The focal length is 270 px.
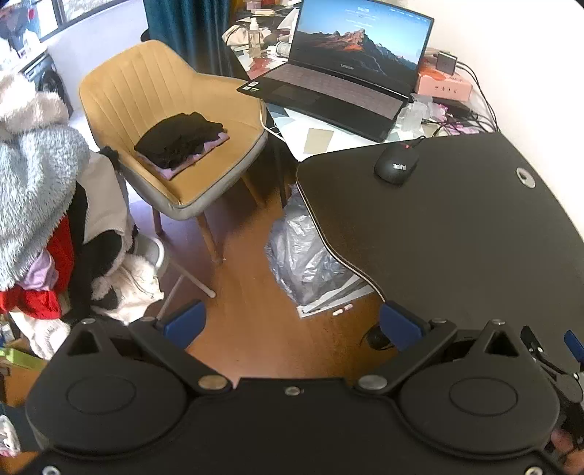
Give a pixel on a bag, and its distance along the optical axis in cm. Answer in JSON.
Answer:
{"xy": [307, 256], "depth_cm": 92.2}

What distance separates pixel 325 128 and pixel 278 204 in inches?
32.20

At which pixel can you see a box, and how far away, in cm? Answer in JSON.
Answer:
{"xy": [444, 82], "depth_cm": 55.6}

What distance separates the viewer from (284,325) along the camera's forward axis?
1015 mm

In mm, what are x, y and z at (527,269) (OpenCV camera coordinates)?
(389, 52, 327)

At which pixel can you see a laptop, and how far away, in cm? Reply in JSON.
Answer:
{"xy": [343, 73], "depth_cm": 62.0}

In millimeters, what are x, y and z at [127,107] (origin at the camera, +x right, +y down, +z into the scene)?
(-595, -470, 762)

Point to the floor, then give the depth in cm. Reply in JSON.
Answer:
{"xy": [248, 314], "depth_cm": 103.4}

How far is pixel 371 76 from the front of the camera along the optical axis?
593 mm

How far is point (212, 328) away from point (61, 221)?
0.743 m

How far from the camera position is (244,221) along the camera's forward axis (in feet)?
4.139

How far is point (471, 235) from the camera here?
359 millimetres

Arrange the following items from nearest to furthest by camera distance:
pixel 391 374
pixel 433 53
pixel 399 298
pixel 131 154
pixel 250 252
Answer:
pixel 391 374 → pixel 399 298 → pixel 433 53 → pixel 131 154 → pixel 250 252

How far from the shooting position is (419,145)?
46.7 centimetres

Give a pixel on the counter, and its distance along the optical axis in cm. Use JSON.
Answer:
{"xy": [456, 234], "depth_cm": 35.9}

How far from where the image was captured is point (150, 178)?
0.637 metres

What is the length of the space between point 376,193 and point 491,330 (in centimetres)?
34.1

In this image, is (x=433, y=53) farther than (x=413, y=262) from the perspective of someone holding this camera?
Yes

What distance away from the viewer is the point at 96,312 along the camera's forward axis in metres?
0.528

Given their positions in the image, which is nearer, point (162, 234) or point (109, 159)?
point (109, 159)

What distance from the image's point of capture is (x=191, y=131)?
2.749 feet

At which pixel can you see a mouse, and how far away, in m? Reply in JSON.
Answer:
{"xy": [396, 166], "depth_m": 0.394}

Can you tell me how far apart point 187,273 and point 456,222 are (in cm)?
88.9
